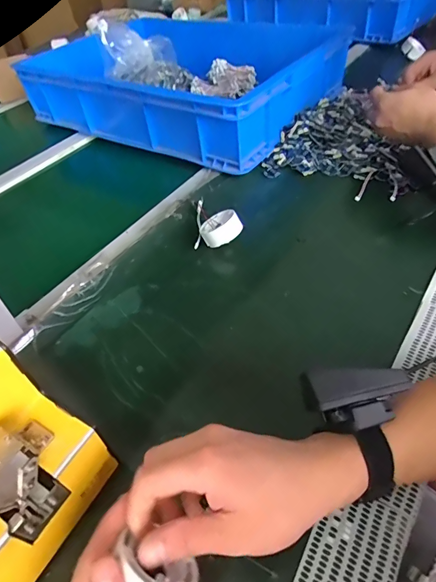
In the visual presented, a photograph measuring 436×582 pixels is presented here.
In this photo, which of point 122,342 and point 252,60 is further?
point 252,60

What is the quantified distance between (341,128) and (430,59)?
0.536 ft

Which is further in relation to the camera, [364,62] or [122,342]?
[364,62]

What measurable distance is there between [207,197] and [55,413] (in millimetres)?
403

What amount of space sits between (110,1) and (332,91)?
1.642 metres

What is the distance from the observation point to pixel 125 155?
824 millimetres

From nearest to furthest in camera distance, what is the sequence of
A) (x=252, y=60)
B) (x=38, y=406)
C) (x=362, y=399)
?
(x=362, y=399) < (x=38, y=406) < (x=252, y=60)

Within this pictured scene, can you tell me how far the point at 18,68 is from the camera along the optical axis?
0.808 m

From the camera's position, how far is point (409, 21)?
94.8 cm

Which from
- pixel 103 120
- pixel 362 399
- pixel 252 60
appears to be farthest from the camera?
pixel 252 60

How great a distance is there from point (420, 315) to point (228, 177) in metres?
0.365

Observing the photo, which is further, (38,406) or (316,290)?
(316,290)

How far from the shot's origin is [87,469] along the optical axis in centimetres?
28.8

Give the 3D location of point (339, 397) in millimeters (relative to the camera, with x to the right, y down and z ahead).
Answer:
(82, 72, 259)

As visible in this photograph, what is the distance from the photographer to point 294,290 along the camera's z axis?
1.487 ft

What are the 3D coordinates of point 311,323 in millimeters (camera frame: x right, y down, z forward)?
(105, 37, 430)

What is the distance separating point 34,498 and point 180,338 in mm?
207

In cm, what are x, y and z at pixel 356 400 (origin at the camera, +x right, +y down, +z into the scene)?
(9.3, 7.4, 25.9)

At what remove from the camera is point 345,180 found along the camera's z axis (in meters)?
0.615

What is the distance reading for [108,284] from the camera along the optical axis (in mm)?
481

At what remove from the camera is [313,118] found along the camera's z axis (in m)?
0.712

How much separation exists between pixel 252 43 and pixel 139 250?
0.634 meters

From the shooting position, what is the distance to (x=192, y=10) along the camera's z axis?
1484 mm
